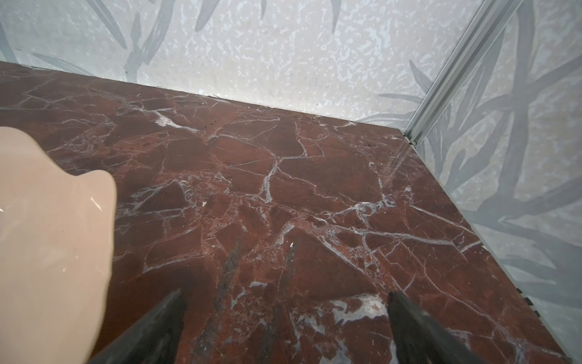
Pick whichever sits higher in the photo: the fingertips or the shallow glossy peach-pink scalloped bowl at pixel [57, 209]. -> the shallow glossy peach-pink scalloped bowl at pixel [57, 209]
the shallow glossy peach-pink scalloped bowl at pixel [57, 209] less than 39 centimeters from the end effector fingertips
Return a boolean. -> true
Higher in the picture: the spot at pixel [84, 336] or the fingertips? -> the fingertips
